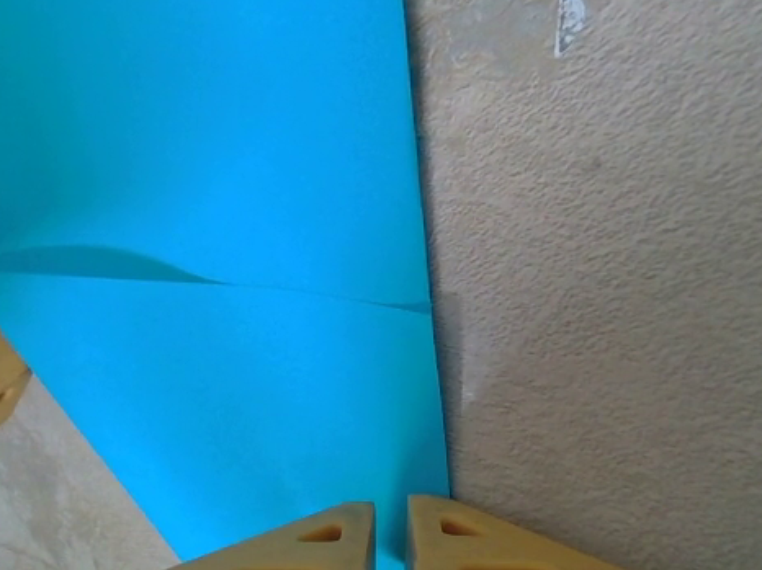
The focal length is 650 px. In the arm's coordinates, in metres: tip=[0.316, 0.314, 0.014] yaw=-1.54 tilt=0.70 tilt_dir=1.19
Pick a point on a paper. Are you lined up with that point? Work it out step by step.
Paper: pixel (192, 240)
Where the gripper would land, going straight down: (401, 522)
Gap right in the picture ≈ -0.043 m
Gap up in the picture ≈ 0.039 m
Picture right, in the arm's axes = (cos(yaw), sin(yaw)) = (cos(-1.54), sin(-1.54)) = (0.031, -1.000)
Picture up, in the arm's axes = (-sin(yaw), cos(yaw)) = (1.000, 0.031)
Move = gap right × picture right + gap up × picture up = -0.043 × (0.031, -1.000) + 0.039 × (1.000, 0.031) = (0.038, 0.044) m
New position = tip + move = (0.316, 0.314) + (0.038, 0.044) = (0.354, 0.358) m
Distance to move = √(0.038² + 0.044²) = 0.058 m
Lined up (within 0.02 m)? 0.058 ≥ 0.02, so no
